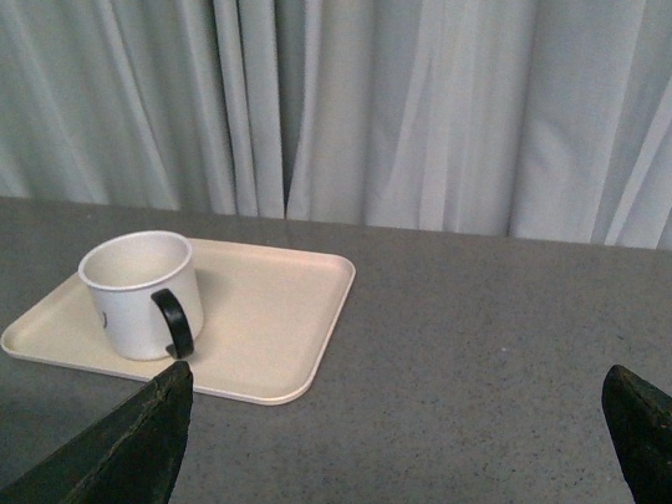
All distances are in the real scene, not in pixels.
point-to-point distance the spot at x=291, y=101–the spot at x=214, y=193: 17.6 cm
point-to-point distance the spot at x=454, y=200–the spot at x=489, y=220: 6.0 cm
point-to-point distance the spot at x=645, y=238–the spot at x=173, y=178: 61.9 cm
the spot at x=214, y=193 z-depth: 69.3 cm
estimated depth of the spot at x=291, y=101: 60.4 cm
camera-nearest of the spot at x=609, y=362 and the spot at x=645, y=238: the spot at x=609, y=362
